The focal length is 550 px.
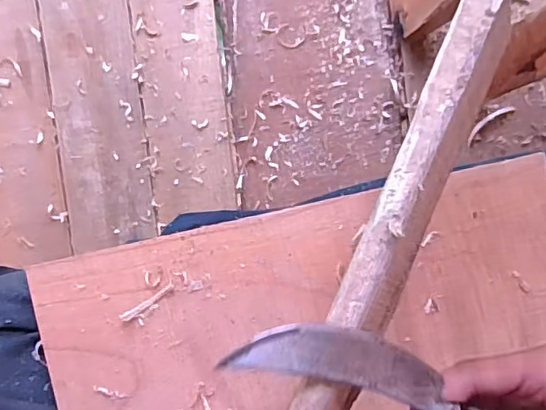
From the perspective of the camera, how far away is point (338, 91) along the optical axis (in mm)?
581

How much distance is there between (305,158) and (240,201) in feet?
0.262

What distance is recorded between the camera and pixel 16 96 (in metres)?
0.565

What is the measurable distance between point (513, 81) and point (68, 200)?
437mm

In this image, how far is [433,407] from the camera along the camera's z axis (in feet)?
0.846

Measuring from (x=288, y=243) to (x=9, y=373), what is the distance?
19.6 cm

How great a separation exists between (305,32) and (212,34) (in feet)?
0.311

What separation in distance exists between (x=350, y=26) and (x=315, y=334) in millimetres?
418

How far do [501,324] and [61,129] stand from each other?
0.448 meters

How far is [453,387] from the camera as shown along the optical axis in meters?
0.261

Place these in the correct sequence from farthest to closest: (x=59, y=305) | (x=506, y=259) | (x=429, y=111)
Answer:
(x=506, y=259) > (x=59, y=305) > (x=429, y=111)

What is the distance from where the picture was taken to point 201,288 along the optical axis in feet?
1.095

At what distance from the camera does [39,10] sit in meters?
0.567

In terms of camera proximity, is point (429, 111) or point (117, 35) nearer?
point (429, 111)

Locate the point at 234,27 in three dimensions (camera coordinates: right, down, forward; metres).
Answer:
(-0.042, -0.180, 0.580)

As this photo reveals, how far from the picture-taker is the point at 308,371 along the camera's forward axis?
0.776ft

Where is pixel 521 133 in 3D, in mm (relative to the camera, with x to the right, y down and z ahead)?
(245, -69, 580)

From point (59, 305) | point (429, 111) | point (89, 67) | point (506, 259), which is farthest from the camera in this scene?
point (89, 67)

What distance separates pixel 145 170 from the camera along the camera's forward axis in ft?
1.869

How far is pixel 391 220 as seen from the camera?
251mm

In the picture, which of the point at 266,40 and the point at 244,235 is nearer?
the point at 244,235

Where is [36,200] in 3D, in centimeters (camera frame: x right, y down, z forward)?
(-24.9, -0.4, 56.2)

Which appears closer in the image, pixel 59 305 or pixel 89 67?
pixel 59 305
